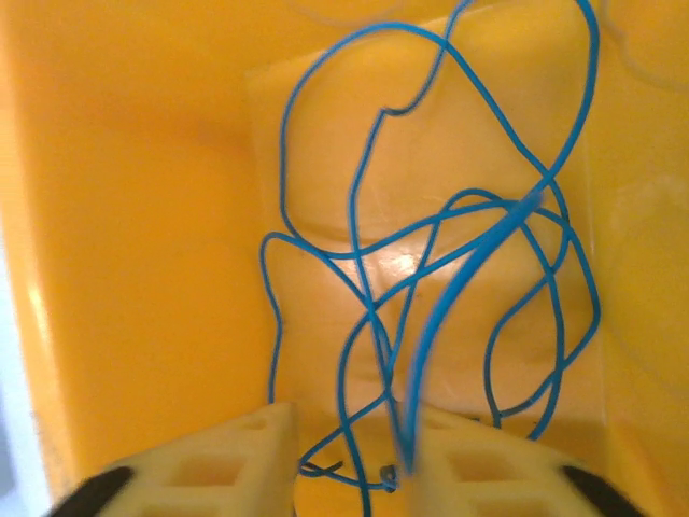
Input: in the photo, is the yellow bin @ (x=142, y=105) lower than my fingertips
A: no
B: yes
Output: A
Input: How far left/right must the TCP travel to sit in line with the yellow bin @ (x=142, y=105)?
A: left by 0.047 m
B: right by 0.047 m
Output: A
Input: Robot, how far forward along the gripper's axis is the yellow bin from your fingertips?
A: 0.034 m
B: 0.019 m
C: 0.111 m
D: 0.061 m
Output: A
